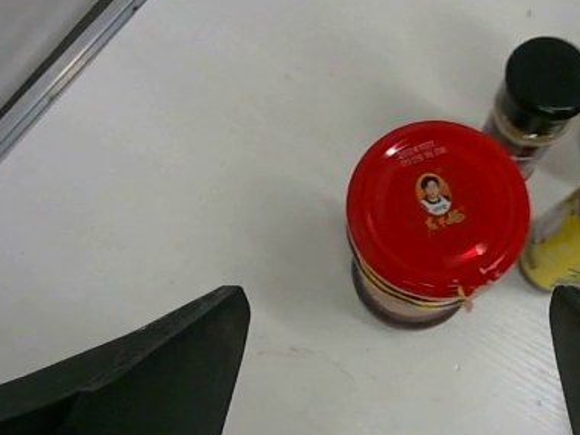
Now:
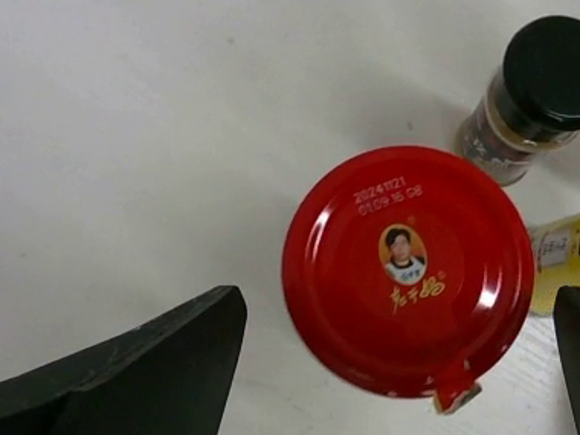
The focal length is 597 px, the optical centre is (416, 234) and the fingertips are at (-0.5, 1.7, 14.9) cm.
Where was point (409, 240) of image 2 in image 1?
[438, 184]
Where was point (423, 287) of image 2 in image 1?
[449, 217]
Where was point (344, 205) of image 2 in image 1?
[390, 160]
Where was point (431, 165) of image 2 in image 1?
[452, 133]
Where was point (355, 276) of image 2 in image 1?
[399, 210]
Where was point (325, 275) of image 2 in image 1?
[379, 210]
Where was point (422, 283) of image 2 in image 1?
[448, 214]
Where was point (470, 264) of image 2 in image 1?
[484, 203]
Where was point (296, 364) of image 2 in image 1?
[342, 332]
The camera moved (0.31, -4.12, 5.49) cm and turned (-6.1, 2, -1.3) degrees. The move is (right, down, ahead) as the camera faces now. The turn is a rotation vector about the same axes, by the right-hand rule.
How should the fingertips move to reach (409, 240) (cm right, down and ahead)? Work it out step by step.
Same point in image 1: (438, 184)
Lens distortion: small
Corrected for the turn = (438, 184) rotated by (6.1, -2, 1.3) degrees = (419, 120)
Disparity in y = 120 - 240 = -120 px
Pixels from centre = 120 - 234 = -114 px
Depth = (focal length * move down - pixels from centre * move ahead) / disparity = (597 * (-4.12) - (-114) * 5.49) / (-120) = (-2459.64 - (-625.86)) / (-120) = -1833.78 / (-120) = 15.3 cm
Right of the camera = (x - centre x) * depth / focal length = (409 - 416) * 15.3 / 597 = -0.2 cm
Down from the camera = (y - centre y) * depth / focal length = (240 - 234) * 15.3 / 597 = 0.2 cm
From the fingertips = (right, down, depth) - fingertips = (-0.2, 0.2, 15.3) - (-0.5, 1.7, 14.9) = (0.3, -1.5, 0.4) cm
Between the fingers? maybe
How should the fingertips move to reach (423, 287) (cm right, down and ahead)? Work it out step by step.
Same point in image 1: (449, 217)
Lens distortion: small
Corrected for the turn = (449, 217) rotated by (6.1, -2, 1.3) degrees = (429, 154)
Disparity in y = 154 - 287 = -133 px
Pixels from centre = 154 - 234 = -80 px
Depth = (focal length * move down - pixels from centre * move ahead) / disparity = (597 * (-4.12) - (-80) * 5.49) / (-133) = (-2459.64 - (-439.2)) / (-133) = -2020.44 / (-133) = 15.2 cm
Right of the camera = (x - centre x) * depth / focal length = (423 - 416) * 15.2 / 597 = 0.2 cm
Down from the camera = (y - centre y) * depth / focal length = (287 - 234) * 15.2 / 597 = 1.3 cm
From the fingertips = (right, down, depth) - fingertips = (0.2, 1.3, 15.2) - (-0.5, 1.7, 14.9) = (0.7, -0.4, 0.3) cm
Between the fingers? yes
